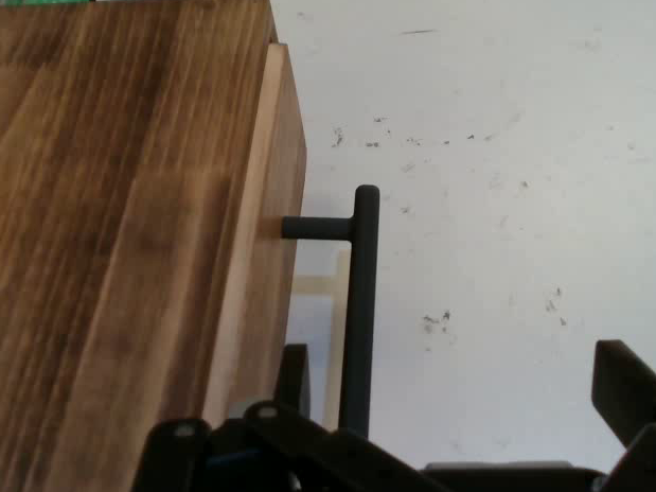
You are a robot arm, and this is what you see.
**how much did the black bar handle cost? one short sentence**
Can't tell the handle's price from a photo.

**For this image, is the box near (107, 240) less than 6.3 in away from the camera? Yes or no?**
No

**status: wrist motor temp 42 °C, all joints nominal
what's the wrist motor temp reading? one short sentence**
Wrist motor temp is 42 °C.

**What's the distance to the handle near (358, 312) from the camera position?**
13.3 in

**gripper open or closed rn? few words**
Open, fingers apart

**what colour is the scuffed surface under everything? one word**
White

